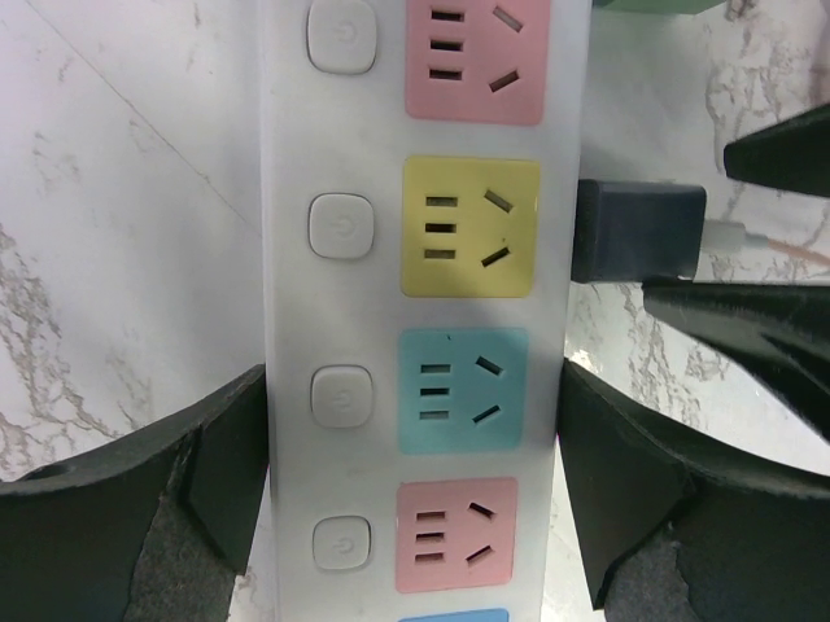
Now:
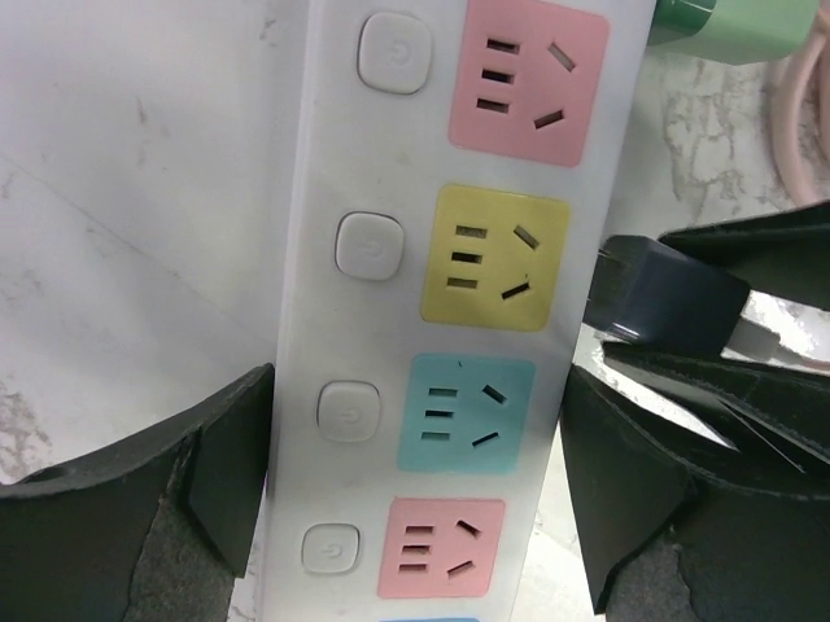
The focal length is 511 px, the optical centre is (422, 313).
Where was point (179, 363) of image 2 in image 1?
[197, 272]
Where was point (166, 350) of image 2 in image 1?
[186, 256]
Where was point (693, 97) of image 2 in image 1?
[738, 69]
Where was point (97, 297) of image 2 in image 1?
[128, 192]
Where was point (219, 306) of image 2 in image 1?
[245, 218]
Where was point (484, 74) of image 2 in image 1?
moved
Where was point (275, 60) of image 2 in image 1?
out of view
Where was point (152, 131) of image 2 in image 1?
[204, 35]
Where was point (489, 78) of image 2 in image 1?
moved
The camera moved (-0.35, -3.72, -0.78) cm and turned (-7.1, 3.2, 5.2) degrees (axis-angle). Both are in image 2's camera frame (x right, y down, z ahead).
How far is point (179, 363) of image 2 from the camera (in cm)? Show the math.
Same point in image 1: (197, 272)
Lens distortion: small
Corrected for the turn = (197, 272) rotated by (7.1, -3.2, -5.2) degrees = (152, 228)
Parallax in y = 228 - 363 = -135 px
Pixels from centre = 228 - 313 = -85 px
Depth = (focal length · move down - pixels from centre · move ahead) / parallax = (511 · (-3.72) - (-85) · (-0.78)) / (-135) = (-1900.92 - 66.3) / (-135) = -1967.22 / (-135) = 14.6 cm
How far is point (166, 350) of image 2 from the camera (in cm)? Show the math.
Same point in image 1: (186, 256)
Lens distortion: small
Corrected for the turn = (186, 256) rotated by (7.1, -3.2, -5.2) degrees = (138, 212)
Parallax in y = 212 - 350 = -138 px
Pixels from centre = 212 - 313 = -101 px
Depth = (focal length · move down - pixels from centre · move ahead) / parallax = (511 · (-3.72) - (-101) · (-0.78)) / (-138) = (-1900.92 - 78.78) / (-138) = -1979.7 / (-138) = 14.3 cm
